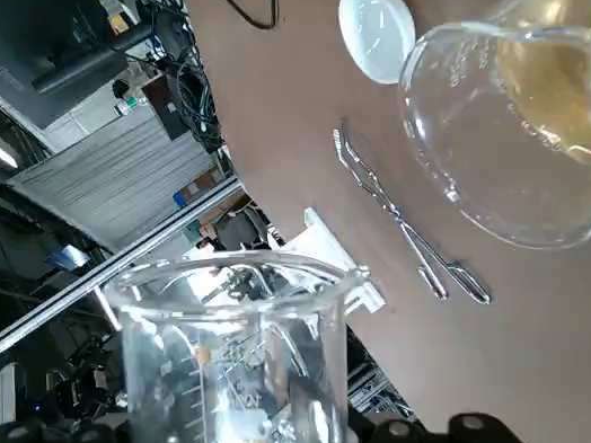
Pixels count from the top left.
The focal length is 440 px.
(1) What is the true 3D distance from the point at (276, 56) to the point at (69, 36)? Use inches. Number only.
Solution: 28.9
(2) The point at (276, 56) — depth? Use inches. Number only.
Solution: 20.3
(3) which one closer to camera, the point at (69, 36) or the point at (536, 309)?
Solution: point at (536, 309)
